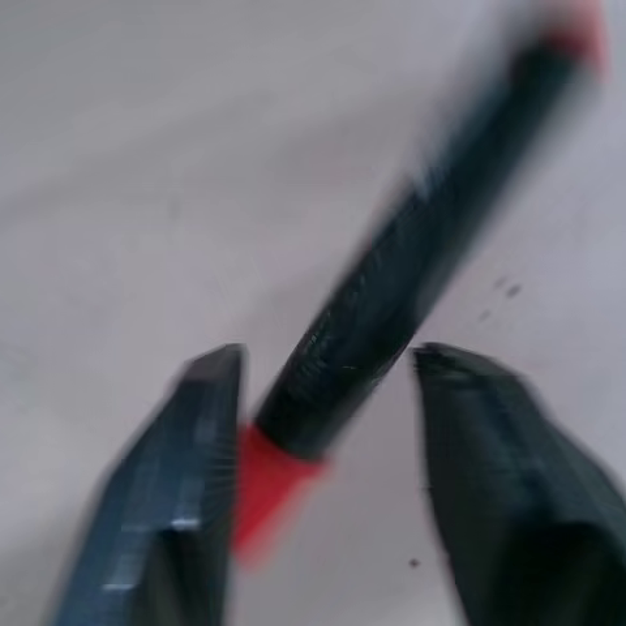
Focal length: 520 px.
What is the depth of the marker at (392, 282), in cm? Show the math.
True size ≈ 1.7 cm
Opposite edges: (358, 259), (432, 308)
Apparent size = √((432 − 358)² + (308 − 259)²) = 89 px
Depth = focal length × true size ÷ apparent size = 520 × 1.7 ÷ 89 = 9.9 cm
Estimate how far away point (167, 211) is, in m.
0.151
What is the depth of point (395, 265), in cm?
9.3
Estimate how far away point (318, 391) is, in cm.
9.8
